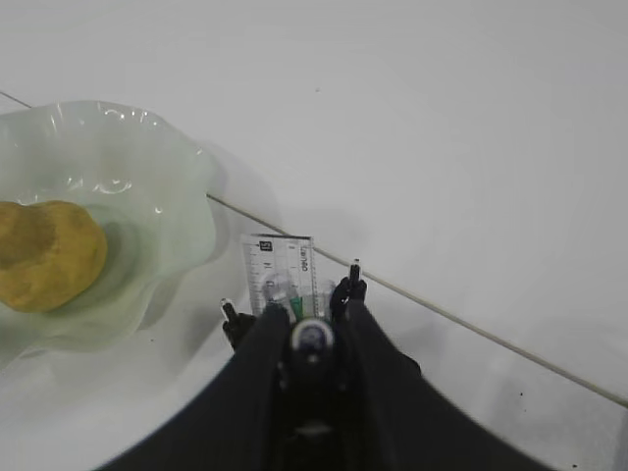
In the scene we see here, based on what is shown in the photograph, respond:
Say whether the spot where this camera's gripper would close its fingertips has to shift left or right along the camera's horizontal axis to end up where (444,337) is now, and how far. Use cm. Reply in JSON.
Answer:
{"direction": "right", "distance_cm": 8.8}

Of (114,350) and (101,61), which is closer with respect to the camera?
(114,350)

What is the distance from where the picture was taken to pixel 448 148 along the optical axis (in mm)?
437

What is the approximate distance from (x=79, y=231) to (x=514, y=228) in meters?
0.318

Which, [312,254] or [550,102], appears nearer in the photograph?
[312,254]

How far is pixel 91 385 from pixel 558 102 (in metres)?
0.471

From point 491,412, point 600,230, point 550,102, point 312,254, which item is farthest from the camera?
point 550,102

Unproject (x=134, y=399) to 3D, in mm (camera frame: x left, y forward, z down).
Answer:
(111, 298, 113)

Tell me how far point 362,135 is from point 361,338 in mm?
364

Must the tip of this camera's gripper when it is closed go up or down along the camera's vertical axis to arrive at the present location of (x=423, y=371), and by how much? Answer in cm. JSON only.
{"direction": "down", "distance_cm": 7.5}

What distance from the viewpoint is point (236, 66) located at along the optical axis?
504 mm

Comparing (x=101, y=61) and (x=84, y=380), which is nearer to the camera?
(x=84, y=380)

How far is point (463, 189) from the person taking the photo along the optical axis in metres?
0.408

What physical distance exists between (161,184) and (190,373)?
0.486ft

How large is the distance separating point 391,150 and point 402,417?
1.238 ft

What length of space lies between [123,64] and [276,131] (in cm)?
19.0

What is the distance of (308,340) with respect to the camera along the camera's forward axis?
0.105 m

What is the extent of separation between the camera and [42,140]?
0.378 metres

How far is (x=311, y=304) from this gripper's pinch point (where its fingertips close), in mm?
91

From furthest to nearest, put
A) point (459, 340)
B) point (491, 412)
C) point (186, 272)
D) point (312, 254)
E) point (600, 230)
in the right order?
point (600, 230) > point (186, 272) > point (459, 340) > point (491, 412) > point (312, 254)

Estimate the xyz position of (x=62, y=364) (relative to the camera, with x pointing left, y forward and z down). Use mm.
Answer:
(162, 310, 95)

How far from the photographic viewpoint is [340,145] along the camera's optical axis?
437mm

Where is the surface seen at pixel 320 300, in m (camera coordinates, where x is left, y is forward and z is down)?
(-0.002, 0.210, 0.037)

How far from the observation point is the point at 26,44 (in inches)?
20.49

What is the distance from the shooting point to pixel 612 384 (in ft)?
1.025

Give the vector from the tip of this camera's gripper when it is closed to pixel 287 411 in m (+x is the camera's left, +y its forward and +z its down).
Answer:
(0.005, -0.017, 0.016)

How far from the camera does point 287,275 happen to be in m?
0.201
